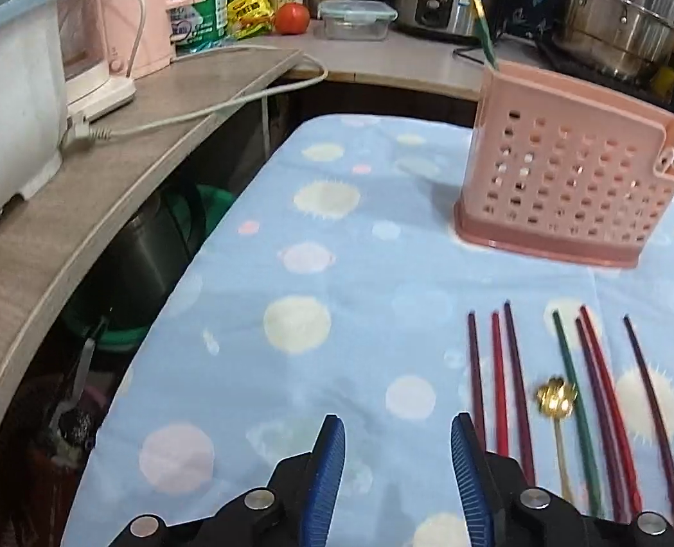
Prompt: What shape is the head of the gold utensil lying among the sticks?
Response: The head of the gold utensil is shaped like a flower.

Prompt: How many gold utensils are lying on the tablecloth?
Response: One gold utensil.

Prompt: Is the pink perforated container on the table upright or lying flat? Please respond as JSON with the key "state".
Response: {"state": "upright"}

Prompt: Is the point at [331, 325] at less than 20 centimetres from the camera? True or false?
Response: false

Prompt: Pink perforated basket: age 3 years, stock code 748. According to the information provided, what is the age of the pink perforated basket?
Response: The pink perforated basket is 3 years old.

